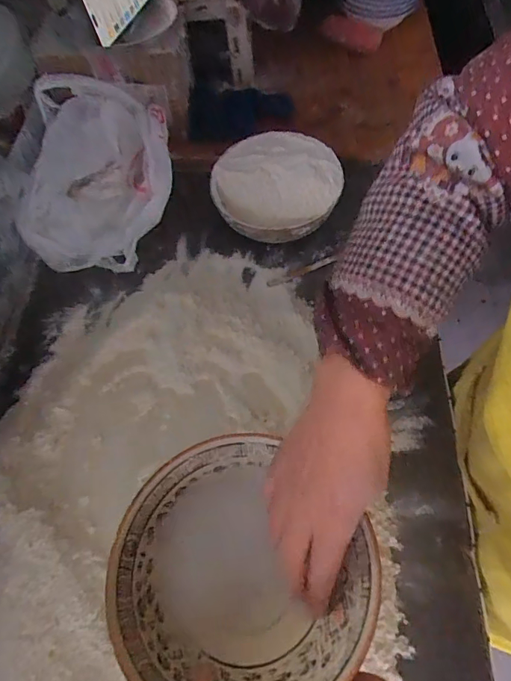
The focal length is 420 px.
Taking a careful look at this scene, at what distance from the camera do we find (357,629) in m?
0.282

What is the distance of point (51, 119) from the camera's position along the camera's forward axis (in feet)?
2.001

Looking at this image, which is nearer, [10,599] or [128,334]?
[10,599]

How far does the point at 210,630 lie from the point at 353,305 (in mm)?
269

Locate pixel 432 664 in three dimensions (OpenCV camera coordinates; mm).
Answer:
(170, 311, 401)

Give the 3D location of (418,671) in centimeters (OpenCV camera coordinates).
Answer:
(15.6, 31.7, 39.8)

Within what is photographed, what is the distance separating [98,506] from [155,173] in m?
0.437

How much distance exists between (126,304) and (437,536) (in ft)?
1.565

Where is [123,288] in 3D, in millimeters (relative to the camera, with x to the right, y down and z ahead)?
(-189, -74, 597)

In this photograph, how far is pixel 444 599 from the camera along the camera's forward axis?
428mm

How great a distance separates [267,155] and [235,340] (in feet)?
0.928

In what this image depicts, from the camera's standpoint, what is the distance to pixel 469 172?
28.3 cm

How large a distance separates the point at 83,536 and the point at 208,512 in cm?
17.4

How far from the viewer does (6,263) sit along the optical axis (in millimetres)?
556

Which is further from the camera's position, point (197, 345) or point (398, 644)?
point (197, 345)

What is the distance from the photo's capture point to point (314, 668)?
0.928 ft

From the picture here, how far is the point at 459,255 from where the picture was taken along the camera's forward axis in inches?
11.12

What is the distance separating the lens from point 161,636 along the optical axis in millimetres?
310

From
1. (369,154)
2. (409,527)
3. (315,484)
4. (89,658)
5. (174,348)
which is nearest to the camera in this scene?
(315,484)

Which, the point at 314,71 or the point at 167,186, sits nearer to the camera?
the point at 167,186

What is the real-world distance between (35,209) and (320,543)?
0.535 meters

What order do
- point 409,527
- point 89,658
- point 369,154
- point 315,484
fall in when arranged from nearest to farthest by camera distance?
1. point 315,484
2. point 89,658
3. point 409,527
4. point 369,154

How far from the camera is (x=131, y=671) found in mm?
274
